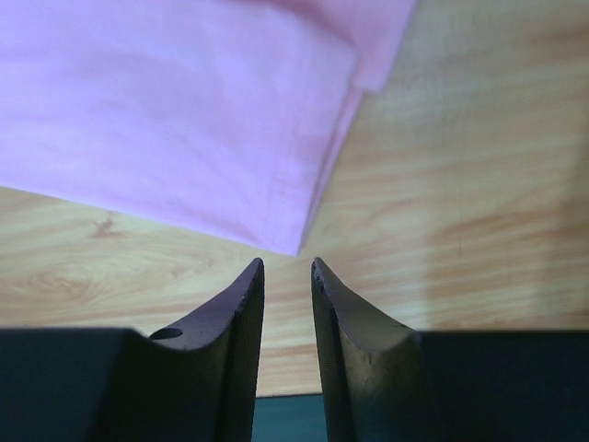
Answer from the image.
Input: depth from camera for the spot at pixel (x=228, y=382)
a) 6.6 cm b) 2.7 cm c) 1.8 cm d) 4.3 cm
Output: a
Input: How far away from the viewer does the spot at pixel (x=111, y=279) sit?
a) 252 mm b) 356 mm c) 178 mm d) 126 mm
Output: a
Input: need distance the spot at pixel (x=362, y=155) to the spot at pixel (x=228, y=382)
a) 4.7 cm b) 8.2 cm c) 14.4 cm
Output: c
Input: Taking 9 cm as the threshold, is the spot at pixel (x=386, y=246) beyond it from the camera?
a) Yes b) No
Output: a
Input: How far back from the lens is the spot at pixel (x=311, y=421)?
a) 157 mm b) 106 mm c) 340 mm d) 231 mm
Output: c
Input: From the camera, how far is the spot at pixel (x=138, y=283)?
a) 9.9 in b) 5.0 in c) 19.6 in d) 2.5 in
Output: a
